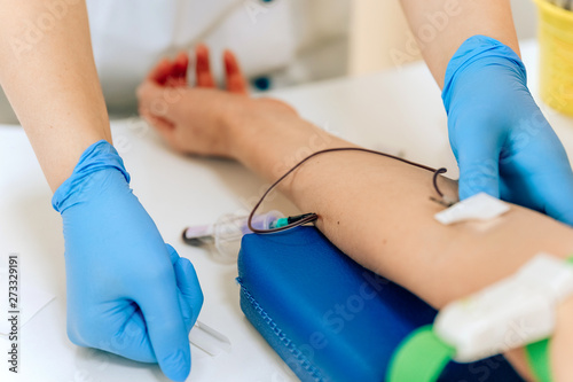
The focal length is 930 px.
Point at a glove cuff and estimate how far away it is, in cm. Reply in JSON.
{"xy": [479, 60], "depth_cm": 82.7}
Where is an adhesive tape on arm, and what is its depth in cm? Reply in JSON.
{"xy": [473, 209], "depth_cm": 69.2}
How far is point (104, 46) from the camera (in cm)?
108.5
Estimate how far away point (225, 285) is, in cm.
81.5
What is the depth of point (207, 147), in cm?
99.4
